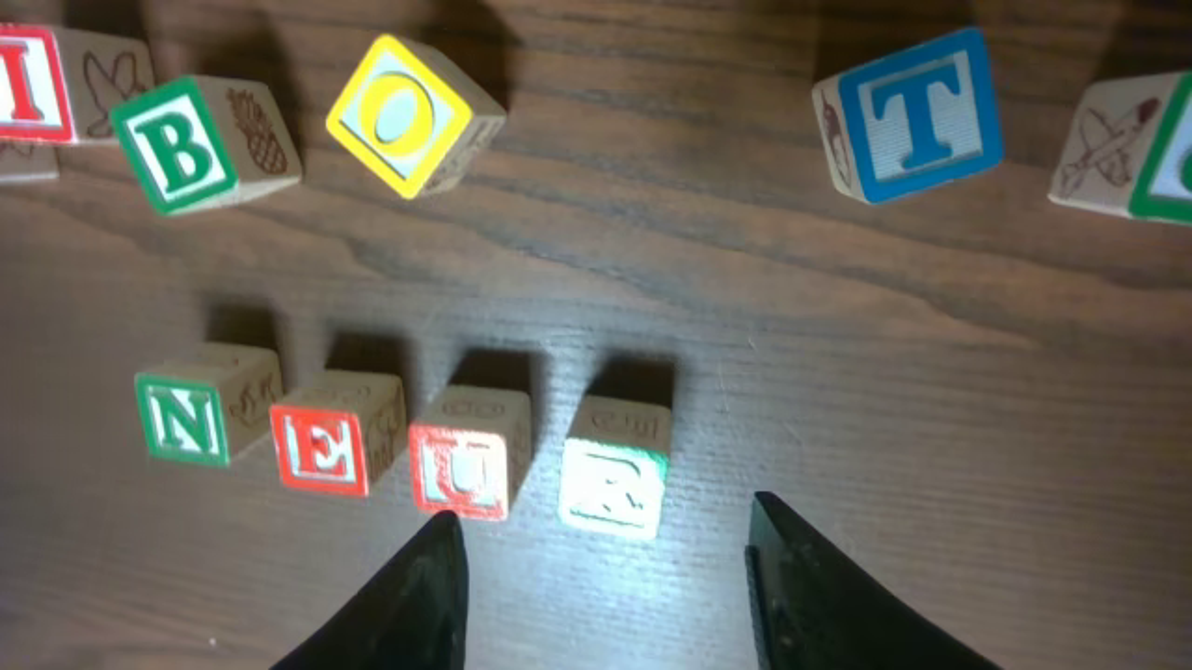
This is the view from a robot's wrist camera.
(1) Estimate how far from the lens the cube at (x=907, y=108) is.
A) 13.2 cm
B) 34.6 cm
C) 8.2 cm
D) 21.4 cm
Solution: A) 13.2 cm
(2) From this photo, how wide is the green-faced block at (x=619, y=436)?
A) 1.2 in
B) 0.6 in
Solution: A) 1.2 in
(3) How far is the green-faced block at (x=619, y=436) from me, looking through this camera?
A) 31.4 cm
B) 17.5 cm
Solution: B) 17.5 cm
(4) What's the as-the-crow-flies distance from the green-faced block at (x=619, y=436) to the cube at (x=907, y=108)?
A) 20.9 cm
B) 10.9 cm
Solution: B) 10.9 cm
